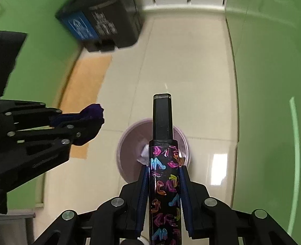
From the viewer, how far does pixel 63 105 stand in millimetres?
855

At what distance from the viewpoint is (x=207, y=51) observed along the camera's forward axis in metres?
0.750

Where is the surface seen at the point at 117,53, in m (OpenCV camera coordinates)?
(-0.198, -0.402, 0.882)

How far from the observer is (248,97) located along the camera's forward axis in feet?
1.497

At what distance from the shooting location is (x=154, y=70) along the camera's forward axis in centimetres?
77.8

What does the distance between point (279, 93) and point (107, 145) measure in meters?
0.660

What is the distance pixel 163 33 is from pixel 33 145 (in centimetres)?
94.4

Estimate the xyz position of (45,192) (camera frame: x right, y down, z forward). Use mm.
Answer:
(-591, 371, 711)

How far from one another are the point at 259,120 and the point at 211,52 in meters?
0.527

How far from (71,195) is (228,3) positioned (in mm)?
1292

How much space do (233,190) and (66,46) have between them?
44.59 inches

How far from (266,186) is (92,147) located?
0.690 metres

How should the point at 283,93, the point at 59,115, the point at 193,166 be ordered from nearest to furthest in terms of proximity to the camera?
the point at 59,115 → the point at 283,93 → the point at 193,166

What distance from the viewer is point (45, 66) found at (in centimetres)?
69.7

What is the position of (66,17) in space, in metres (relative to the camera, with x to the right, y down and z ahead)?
(-0.448, -0.548, 0.640)

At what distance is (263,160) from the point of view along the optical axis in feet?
0.999

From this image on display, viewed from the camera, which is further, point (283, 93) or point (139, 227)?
point (283, 93)

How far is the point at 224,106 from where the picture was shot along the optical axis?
2.105 feet

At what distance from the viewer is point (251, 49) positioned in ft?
1.309

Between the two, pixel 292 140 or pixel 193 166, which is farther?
pixel 193 166

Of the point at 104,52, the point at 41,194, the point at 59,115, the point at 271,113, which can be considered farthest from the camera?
the point at 104,52

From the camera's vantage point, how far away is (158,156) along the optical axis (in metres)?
0.113

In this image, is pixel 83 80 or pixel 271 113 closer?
pixel 271 113
